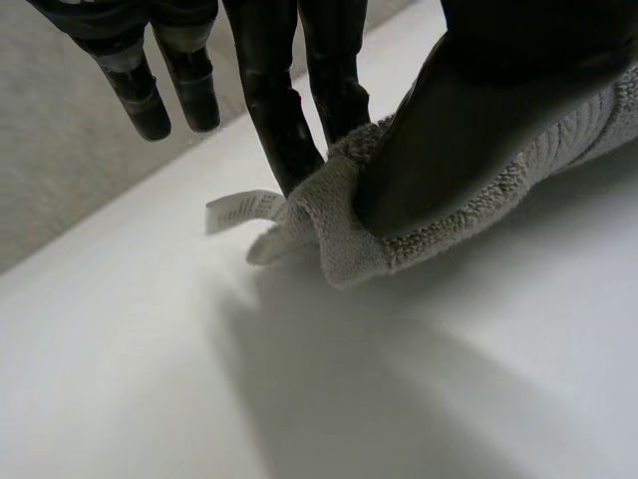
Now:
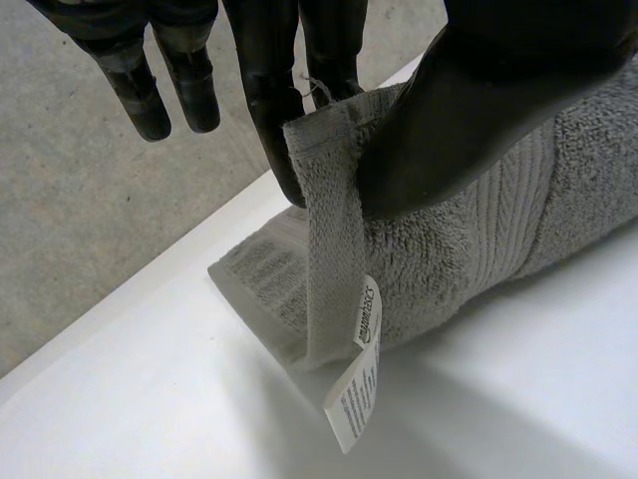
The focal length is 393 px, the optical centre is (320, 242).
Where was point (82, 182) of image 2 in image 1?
[33, 105]
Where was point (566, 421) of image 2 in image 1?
[520, 455]
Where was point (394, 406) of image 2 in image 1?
[334, 409]
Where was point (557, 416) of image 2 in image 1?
[511, 447]
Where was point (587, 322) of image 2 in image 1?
[561, 338]
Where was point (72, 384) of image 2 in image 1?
[9, 332]
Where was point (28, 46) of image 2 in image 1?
out of view
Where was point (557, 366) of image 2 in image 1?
[520, 387]
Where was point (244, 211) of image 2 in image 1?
[215, 155]
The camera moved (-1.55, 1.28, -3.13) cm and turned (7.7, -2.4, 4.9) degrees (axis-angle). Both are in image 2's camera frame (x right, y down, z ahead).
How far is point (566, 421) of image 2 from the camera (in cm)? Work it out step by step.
Match in image 1: (520, 455)
Lens distortion: small
Without the rotation = (520, 455) rotated by (-7.7, 2.4, -4.9) degrees = (582, 514)
Shift in y = 514 - 421 = 93 px
Pixels from centre = 514 - 242 = 272 px
Depth = (focal length * move down - pixels from centre * move ahead) / shift = (393 * 1.28 - 272 * (-3.13)) / 93 = (503.04 - (-851.36)) / 93 = 1354.4 / 93 = 14.6 cm
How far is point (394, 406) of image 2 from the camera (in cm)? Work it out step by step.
Match in image 1: (334, 409)
Lens distortion: small
Without the rotation = (334, 409) rotated by (-7.7, 2.4, -4.9) degrees = (370, 473)
Shift in y = 473 - 406 = 67 px
Pixels from centre = 473 - 242 = 231 px
Depth = (focal length * move down - pixels from centre * move ahead) / shift = (393 * 1.28 - 231 * (-3.13)) / 67 = (503.04 - (-723.03)) / 67 = 1226.07 / 67 = 18.3 cm
